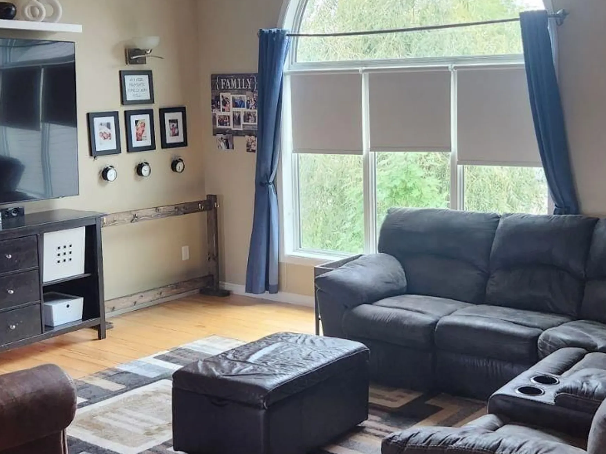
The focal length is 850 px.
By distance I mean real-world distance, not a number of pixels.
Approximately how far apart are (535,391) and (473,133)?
271 centimetres

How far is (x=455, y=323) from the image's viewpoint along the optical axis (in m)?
4.56

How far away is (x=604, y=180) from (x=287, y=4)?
274 centimetres

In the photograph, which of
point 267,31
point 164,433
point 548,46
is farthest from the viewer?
point 267,31

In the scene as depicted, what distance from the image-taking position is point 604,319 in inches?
180

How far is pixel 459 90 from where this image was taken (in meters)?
5.66

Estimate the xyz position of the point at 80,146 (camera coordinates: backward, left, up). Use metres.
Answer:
(-6.24, 1.60, 0.59)

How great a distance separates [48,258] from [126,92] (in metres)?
1.59

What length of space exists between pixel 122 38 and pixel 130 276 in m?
1.83

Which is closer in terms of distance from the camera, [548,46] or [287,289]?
[548,46]

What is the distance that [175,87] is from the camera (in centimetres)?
695

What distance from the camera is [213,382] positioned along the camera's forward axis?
12.4 feet

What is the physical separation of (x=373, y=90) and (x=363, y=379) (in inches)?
102

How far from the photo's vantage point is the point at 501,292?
4964 mm

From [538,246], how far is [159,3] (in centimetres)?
363

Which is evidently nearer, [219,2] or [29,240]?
[29,240]

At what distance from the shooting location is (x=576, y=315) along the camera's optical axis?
4692 millimetres

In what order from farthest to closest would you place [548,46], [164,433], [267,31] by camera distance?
[267,31], [548,46], [164,433]

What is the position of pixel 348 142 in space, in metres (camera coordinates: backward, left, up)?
(-6.35, -0.34, 0.64)

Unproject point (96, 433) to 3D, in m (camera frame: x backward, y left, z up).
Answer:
(-4.30, 1.02, -1.02)

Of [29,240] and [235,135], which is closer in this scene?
[29,240]

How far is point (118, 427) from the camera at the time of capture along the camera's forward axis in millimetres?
4371

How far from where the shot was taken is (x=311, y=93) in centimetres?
650
